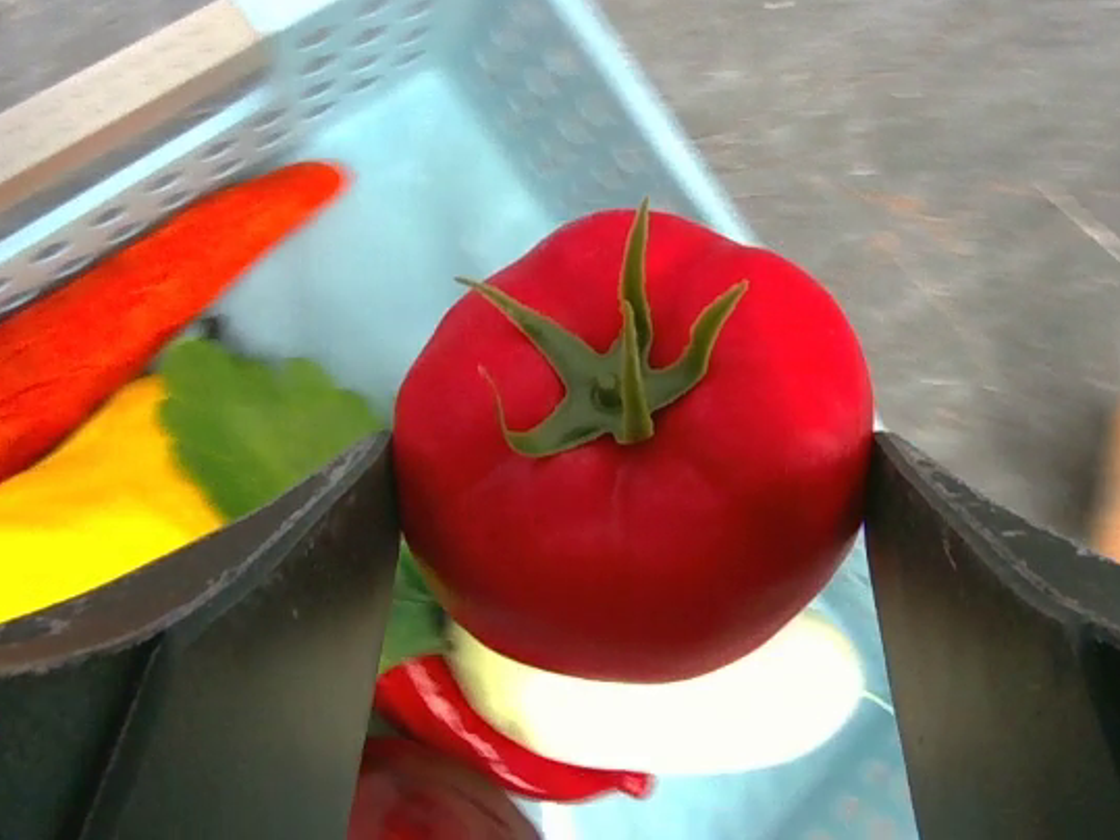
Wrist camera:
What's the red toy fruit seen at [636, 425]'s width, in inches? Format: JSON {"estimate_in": 2.8}
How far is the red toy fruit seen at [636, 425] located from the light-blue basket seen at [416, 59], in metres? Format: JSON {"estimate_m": 0.178}
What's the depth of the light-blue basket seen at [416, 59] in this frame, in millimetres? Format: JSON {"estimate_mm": 259}
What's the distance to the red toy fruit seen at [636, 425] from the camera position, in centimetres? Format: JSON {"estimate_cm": 12.3}
